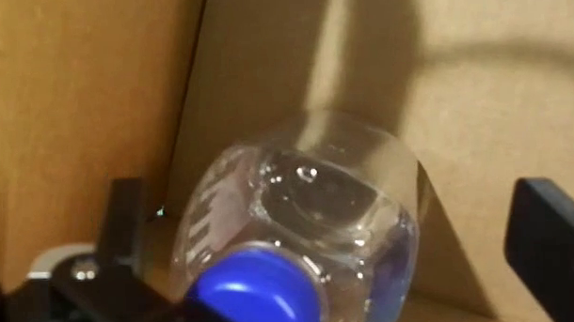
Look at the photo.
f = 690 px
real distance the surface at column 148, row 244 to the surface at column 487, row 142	15.2 centimetres
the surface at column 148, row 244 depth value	30.1 centimetres
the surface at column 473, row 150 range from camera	30.5 centimetres
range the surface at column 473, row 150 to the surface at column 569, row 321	16.6 centimetres
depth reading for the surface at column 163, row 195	32.8 centimetres
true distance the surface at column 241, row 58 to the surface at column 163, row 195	7.6 centimetres
